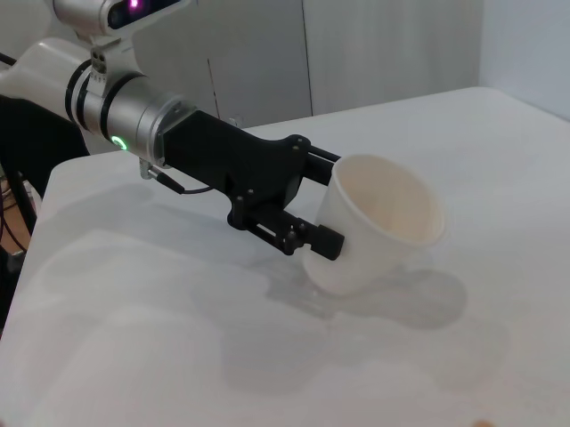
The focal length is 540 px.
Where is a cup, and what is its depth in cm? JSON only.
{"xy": [385, 209], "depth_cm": 39.6}
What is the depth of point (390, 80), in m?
1.336
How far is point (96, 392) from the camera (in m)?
0.340
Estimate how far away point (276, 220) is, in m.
0.346
